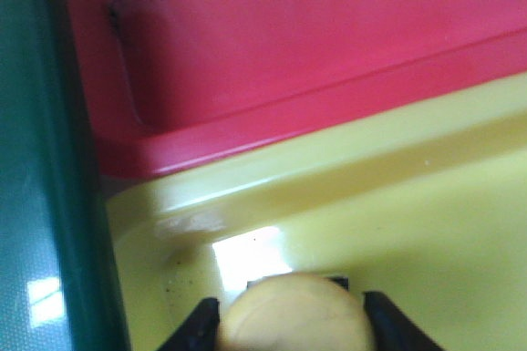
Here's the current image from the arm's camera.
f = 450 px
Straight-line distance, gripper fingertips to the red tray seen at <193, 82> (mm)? 124 mm from the fingertips.
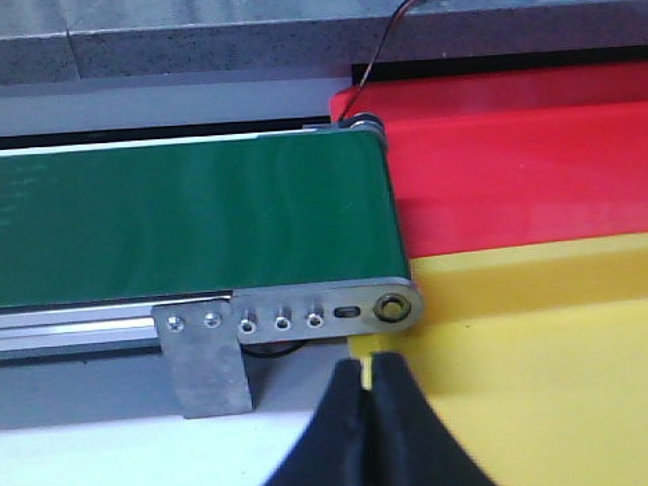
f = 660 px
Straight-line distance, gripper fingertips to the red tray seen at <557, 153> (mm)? 434 mm from the fingertips.
